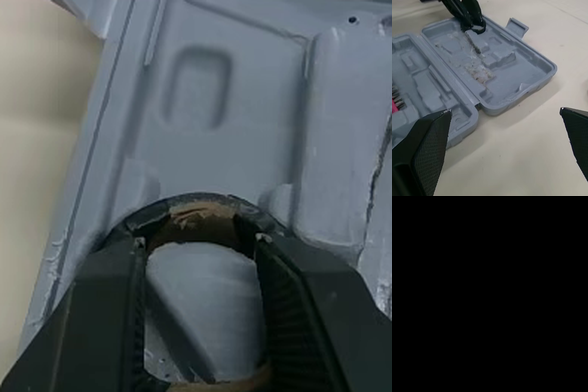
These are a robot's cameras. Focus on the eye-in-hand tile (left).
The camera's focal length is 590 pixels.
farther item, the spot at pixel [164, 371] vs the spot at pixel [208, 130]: spot at pixel [208, 130]
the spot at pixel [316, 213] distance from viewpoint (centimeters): 11.1
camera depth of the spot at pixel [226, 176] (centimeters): 12.3
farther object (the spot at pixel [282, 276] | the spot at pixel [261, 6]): spot at pixel [261, 6]
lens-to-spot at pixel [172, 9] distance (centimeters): 14.3
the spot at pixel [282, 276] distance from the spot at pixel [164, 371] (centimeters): 3.0
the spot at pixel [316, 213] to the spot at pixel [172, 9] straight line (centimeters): 6.5
